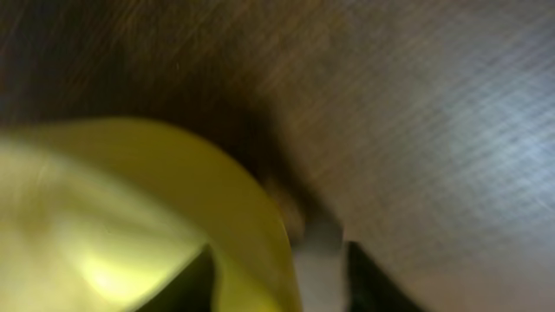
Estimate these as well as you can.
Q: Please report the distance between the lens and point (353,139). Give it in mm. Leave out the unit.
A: 92
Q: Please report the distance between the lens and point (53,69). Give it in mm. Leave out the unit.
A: 96
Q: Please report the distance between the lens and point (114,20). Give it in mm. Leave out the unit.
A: 86
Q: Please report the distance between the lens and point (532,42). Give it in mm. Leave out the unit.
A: 74
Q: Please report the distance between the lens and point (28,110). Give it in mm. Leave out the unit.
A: 105
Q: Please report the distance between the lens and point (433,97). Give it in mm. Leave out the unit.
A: 83
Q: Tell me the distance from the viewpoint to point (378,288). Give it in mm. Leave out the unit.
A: 72
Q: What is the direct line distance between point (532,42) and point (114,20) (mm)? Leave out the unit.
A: 119
